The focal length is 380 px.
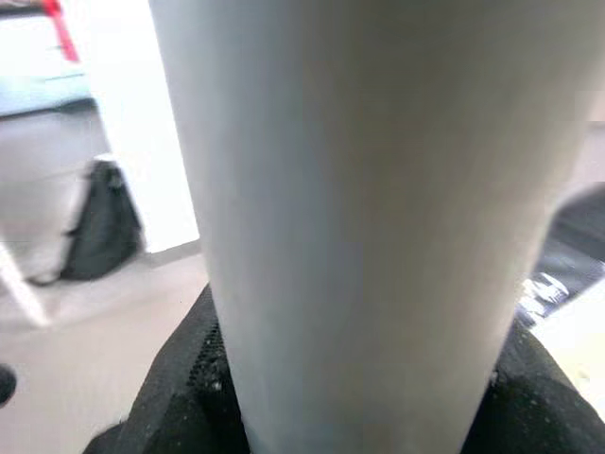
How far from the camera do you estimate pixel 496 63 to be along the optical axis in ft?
0.136

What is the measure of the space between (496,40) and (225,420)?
6.5cm

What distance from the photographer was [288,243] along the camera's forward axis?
0.052 m

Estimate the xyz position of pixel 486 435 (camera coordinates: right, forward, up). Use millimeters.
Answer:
(30, 62, -35)

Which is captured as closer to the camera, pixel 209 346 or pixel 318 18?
pixel 318 18

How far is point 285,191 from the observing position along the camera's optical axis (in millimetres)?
49

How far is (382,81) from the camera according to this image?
0.137ft

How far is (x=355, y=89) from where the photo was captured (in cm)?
4.2

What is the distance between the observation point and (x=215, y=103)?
0.157 ft

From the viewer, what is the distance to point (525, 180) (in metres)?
0.049

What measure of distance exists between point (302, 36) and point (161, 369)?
5.4 cm

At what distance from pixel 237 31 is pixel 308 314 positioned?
38 millimetres

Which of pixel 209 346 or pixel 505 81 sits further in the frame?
pixel 209 346

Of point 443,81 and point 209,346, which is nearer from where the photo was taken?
point 443,81

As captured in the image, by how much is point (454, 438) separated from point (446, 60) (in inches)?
2.25

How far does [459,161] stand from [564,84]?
1.5cm

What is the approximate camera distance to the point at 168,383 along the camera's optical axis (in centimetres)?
6.0

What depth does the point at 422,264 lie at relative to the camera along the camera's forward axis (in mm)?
51

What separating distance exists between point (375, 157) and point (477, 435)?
0.167ft

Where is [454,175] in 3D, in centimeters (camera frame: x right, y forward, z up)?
(1.8, 4.6, 0.6)

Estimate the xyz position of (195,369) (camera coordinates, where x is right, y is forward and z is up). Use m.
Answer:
(-0.018, 0.061, -0.024)
